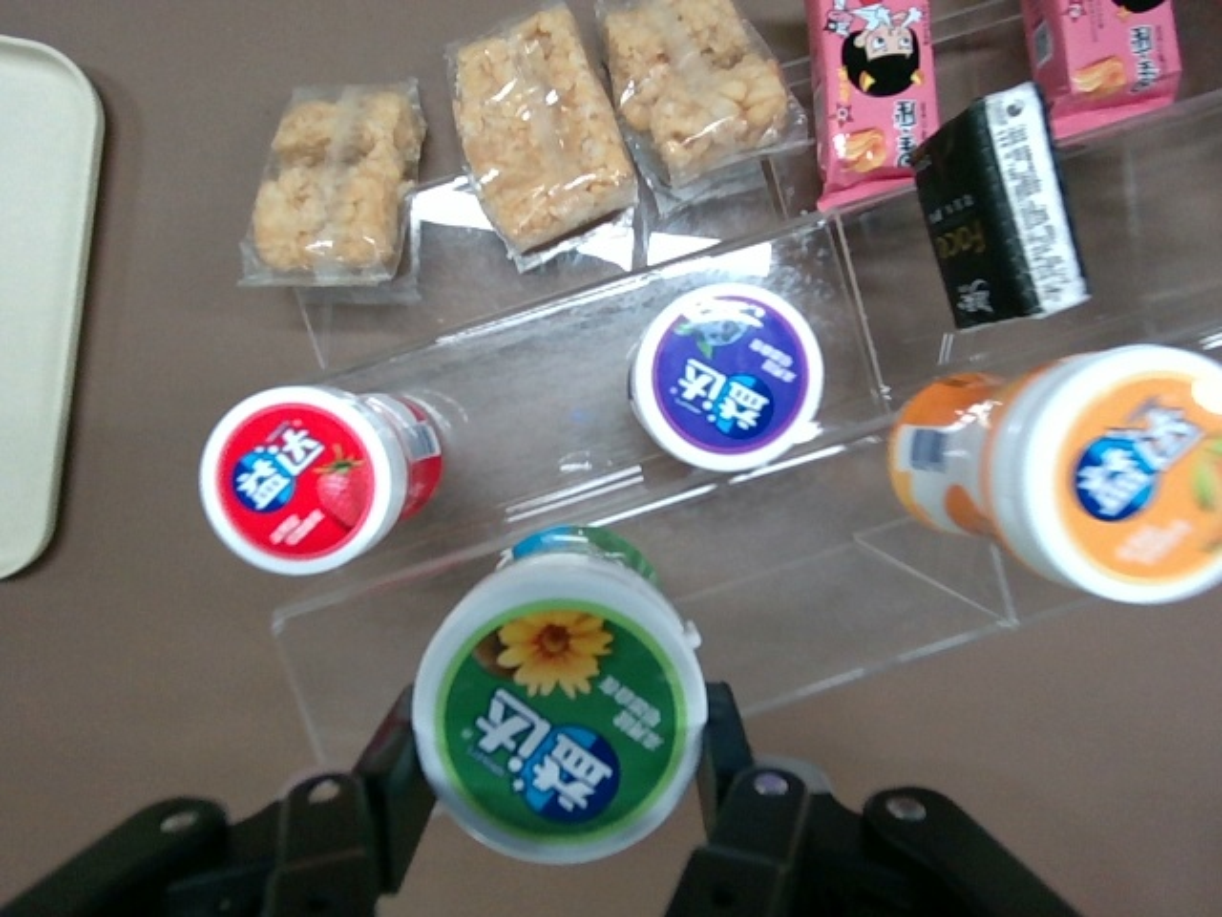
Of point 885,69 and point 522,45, point 522,45 is lower.
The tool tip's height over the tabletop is 23.0 centimetres.
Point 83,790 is 0.0 centimetres above the tabletop.
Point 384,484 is 17.0 centimetres above the tabletop.
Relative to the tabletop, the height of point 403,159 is 2.8 centimetres.
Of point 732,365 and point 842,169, point 842,169 is lower.
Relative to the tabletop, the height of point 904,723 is 0.0 centimetres.
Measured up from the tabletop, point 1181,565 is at 23.3 centimetres.
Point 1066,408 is 23.1 centimetres above the tabletop.
